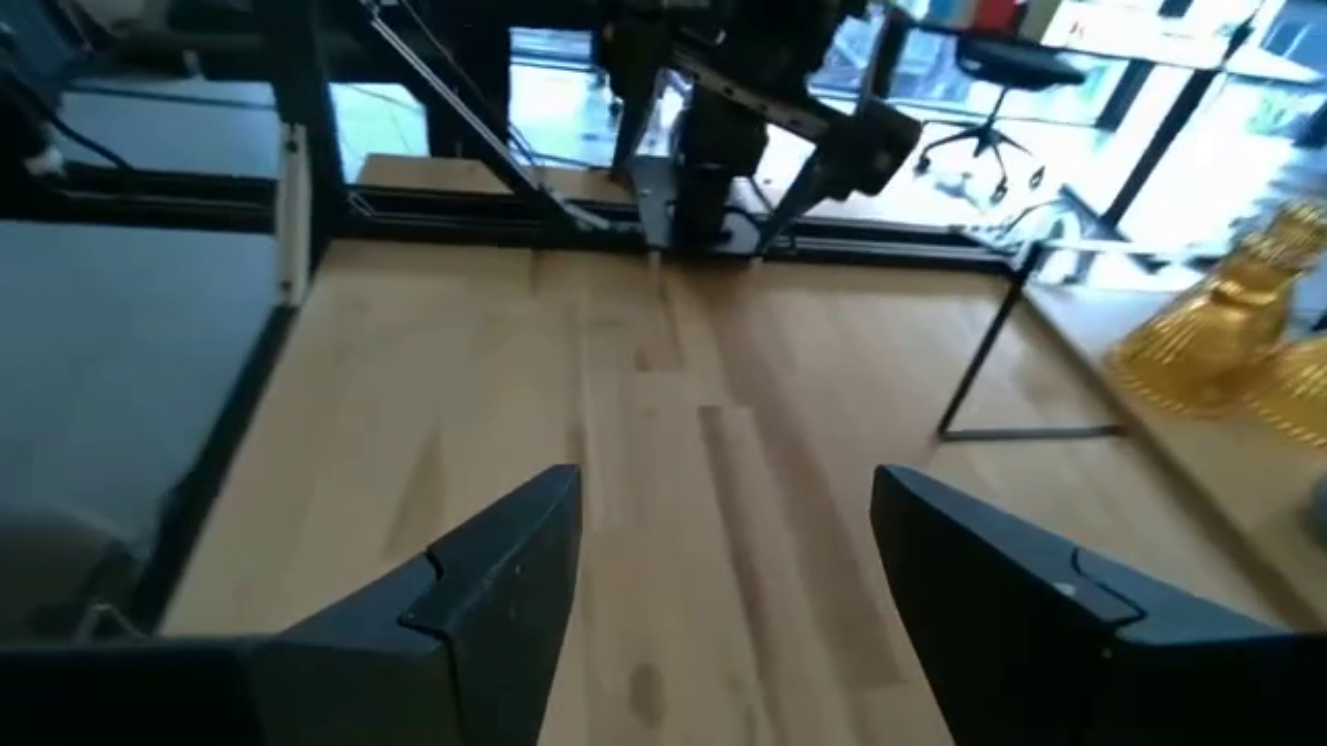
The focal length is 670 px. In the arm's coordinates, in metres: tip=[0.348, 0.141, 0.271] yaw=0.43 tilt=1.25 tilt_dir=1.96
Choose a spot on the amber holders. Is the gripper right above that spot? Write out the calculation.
Amber holders: pixel (1224, 332)
Going straight down, the gripper lands: below the image
Offset right in the image ≈ 0.308 m
Offset up in the image ≈ 0.230 m
Image right, in the arm's axes = (cos(yaw), sin(yaw)) = (cos(0.43), sin(0.43)) = (0.909, 0.417)
Image up, in the arm's axes = (-sin(yaw), cos(yaw)) = (-0.417, 0.909)
Move = offset right × image right + offset up × image up = 0.308 × (0.909, 0.417) + 0.230 × (-0.417, 0.909) = (0.184, 0.338) m
Target = tip + move = (0.348, 0.141) + (0.184, 0.338) = (0.532, 0.479) m
Distance to move = √(0.184² + 0.338²) = 0.385 m
Lined up (within 0.02 m)? 0.385 ≥ 0.02, so no
